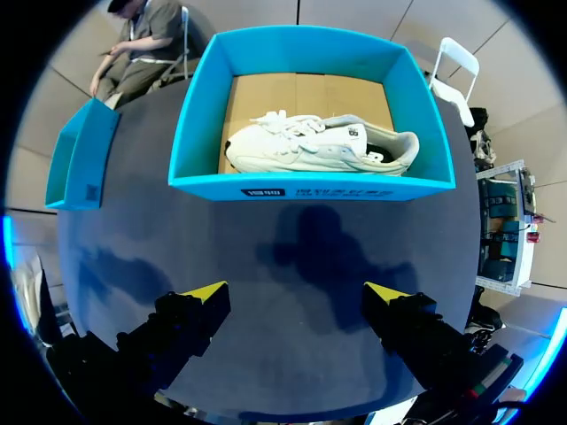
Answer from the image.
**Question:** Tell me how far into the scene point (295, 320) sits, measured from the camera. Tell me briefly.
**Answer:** Looks like 31.0 cm.

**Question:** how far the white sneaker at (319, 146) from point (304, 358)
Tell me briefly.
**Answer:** Around 38.8 cm.

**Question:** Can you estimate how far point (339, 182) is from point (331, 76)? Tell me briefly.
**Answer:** roughly 31.5 cm

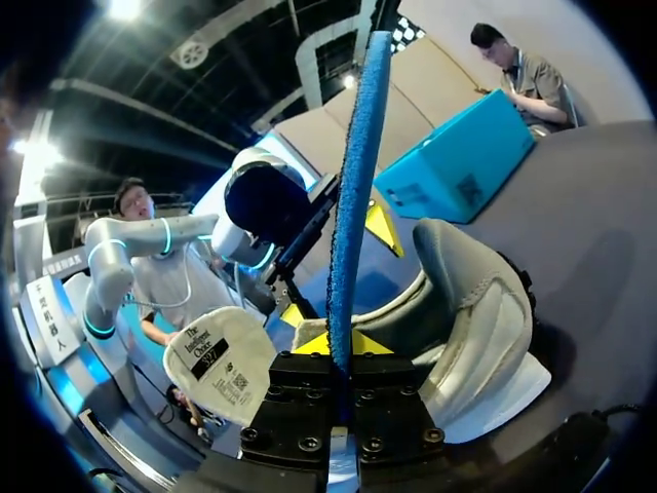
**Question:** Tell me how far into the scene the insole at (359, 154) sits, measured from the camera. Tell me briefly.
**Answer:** Looks like 5.9 cm.

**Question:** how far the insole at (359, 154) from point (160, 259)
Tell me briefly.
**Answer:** Around 91.6 cm.

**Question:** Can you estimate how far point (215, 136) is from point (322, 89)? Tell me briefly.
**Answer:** roughly 287.5 cm

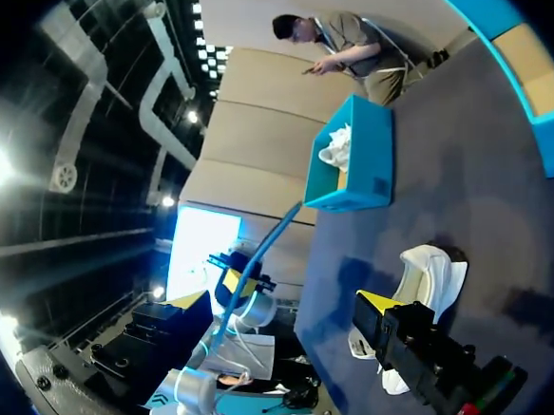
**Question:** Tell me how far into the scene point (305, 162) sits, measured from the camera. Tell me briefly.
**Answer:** Looks like 247.9 cm.

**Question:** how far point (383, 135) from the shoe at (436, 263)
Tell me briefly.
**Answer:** Around 39.3 cm.

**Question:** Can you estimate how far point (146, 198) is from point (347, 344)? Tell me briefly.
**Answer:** roughly 540.1 cm

